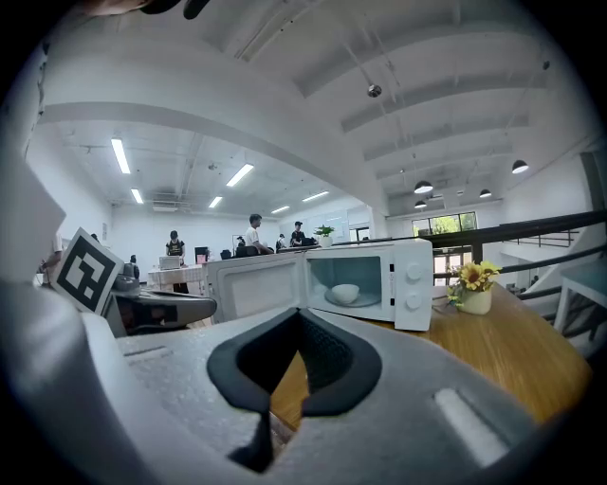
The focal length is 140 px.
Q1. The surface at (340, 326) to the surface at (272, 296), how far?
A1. About 43.6 cm

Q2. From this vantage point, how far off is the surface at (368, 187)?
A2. About 374.0 cm

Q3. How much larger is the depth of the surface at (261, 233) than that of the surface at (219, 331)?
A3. About 504.5 cm

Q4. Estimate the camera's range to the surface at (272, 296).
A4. About 46.9 cm

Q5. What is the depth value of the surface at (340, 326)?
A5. About 7.7 cm

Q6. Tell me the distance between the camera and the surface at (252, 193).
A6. About 509.2 cm

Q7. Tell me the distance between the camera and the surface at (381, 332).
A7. About 6.6 cm

